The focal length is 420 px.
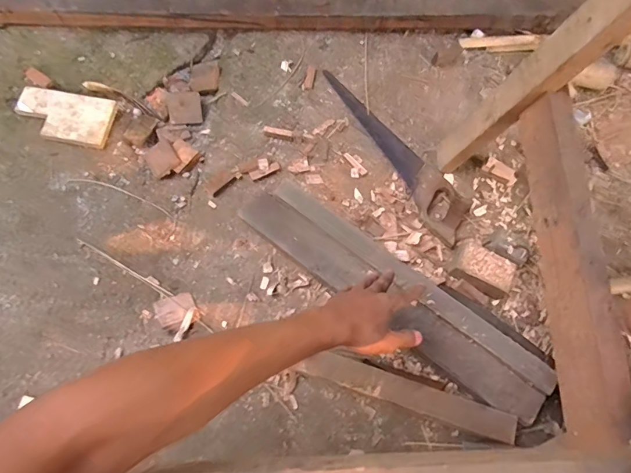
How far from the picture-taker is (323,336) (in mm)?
407

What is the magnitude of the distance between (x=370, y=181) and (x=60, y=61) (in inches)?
27.14

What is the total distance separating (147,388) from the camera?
30.1 centimetres

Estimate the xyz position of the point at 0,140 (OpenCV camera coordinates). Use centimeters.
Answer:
(-58.9, -17.9, 78.7)

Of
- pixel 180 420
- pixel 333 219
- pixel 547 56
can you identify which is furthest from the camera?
pixel 333 219

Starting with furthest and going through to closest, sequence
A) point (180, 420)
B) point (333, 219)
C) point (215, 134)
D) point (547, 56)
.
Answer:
point (215, 134) > point (333, 219) > point (547, 56) > point (180, 420)

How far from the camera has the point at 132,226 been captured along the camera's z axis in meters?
0.75

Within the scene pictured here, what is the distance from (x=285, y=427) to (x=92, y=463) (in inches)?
16.16

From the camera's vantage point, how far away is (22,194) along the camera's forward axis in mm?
754

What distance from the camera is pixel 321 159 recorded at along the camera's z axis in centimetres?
80.1

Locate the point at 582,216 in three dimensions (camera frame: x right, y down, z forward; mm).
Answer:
(336, -25, 529)

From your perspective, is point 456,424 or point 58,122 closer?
point 456,424

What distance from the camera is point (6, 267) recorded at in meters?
0.70

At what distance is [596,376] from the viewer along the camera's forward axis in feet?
1.54

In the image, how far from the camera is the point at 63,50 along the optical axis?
877 mm

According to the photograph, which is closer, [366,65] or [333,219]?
[333,219]

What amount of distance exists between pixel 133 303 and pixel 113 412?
448mm

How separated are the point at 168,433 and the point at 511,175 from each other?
74.0 centimetres

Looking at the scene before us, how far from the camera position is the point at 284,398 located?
0.66m

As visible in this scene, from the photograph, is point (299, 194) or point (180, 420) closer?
point (180, 420)

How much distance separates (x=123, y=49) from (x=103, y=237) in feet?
1.39

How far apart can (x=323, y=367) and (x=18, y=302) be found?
51.2cm

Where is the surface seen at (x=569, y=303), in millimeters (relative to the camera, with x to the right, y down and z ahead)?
(309, 82, 511)
